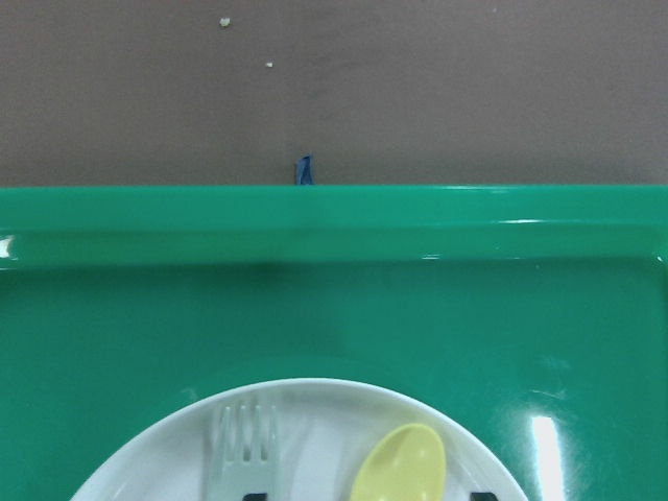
**How far is it from the surface at [174, 120] over to the surface at [120, 21] (cm)?**
4.3 cm.

**Which one is more distant from the lens: the surface at [229, 470] or the surface at [588, 270]?**
The surface at [588, 270].

**depth from camera for the surface at [120, 21]
Measure in cm.**
18.3 cm.

